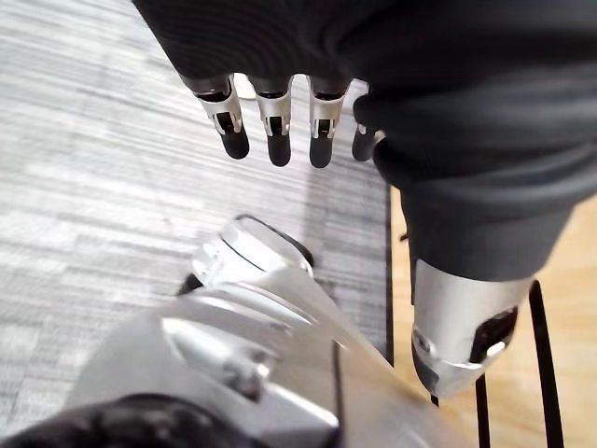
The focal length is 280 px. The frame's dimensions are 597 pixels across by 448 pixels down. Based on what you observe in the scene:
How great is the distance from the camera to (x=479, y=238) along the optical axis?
0.065m

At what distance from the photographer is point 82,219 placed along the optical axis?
20.55 inches

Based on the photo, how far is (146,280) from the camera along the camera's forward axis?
51.5cm

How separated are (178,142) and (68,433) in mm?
610

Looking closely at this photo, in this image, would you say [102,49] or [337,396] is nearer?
[337,396]

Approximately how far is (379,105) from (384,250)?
2.089ft

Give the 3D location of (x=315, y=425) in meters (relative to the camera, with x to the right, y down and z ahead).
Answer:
(0.004, 0.078, 0.115)

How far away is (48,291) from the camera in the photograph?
47.5cm

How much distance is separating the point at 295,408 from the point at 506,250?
0.330 feet

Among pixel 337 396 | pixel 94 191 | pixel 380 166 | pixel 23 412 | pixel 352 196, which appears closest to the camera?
pixel 380 166

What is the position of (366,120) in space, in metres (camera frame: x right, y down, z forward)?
(0.014, -0.026, 0.066)

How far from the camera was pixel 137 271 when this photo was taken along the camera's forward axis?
0.517 metres

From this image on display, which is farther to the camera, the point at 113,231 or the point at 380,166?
the point at 113,231

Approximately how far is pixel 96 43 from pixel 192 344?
836 mm

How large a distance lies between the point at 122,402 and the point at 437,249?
0.131 metres

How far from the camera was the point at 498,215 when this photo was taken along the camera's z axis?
0.058 m

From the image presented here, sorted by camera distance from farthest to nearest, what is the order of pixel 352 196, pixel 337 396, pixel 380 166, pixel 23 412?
pixel 352 196 → pixel 23 412 → pixel 337 396 → pixel 380 166

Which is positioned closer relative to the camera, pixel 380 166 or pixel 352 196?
pixel 380 166

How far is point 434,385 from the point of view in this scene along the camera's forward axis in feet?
0.361

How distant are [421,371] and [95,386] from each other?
0.181 m

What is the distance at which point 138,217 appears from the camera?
21.67 inches

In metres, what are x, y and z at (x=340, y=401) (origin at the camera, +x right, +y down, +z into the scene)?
(0.015, 0.077, 0.129)

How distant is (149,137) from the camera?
608 millimetres
